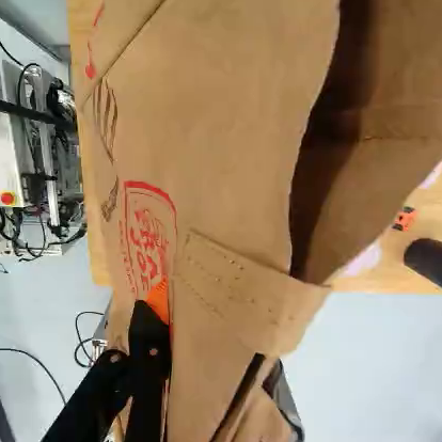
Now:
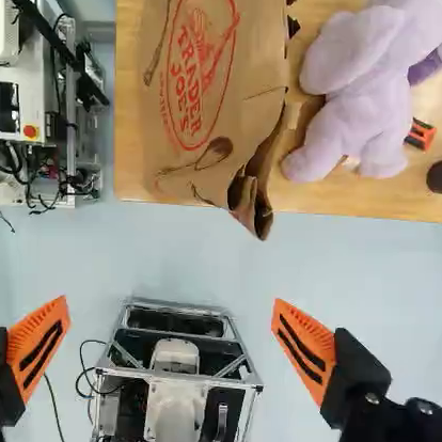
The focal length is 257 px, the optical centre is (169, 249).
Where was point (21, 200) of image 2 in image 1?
[9, 251]
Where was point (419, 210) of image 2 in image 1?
[394, 284]
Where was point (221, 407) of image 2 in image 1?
hidden
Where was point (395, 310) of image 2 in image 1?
[385, 313]
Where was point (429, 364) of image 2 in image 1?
[416, 359]
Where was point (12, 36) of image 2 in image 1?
out of view
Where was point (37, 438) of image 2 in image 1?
hidden
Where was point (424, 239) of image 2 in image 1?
hidden
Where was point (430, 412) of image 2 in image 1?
on the gripper
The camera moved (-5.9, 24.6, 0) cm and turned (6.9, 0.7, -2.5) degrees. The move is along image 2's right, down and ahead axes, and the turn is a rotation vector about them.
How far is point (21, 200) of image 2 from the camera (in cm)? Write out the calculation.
In image 1: (9, 251)
Lens distortion: small
Corrected for the turn = (9, 251) rotated by (-6.9, -0.7, 2.5) degrees = (3, 275)
Shift in y = 275 - 200 = 75 px
Pixels from centre = 275 - 249 = 26 px
Depth = (focal length * move down - pixels from centre * move ahead) / shift = (257 * 24.6 - 26 * 0) / 75 = (6322.2 - 0) / 75 = 6322.2 / 75 = 84.3 cm
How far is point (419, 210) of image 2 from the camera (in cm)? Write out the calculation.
In image 1: (394, 284)
Lens distortion: small
Corrected for the turn = (394, 284) rotated by (-6.9, -0.7, 2.5) degrees = (392, 326)
Shift in y = 326 - 210 = 116 px
Pixels from centre = 326 - 249 = 77 px
Depth = (focal length * move down - pixels from centre * move ahead) / shift = (257 * 24.6 - 77 * 0) / 116 = (6322.2 - 0) / 116 = 6322.2 / 116 = 54.5 cm
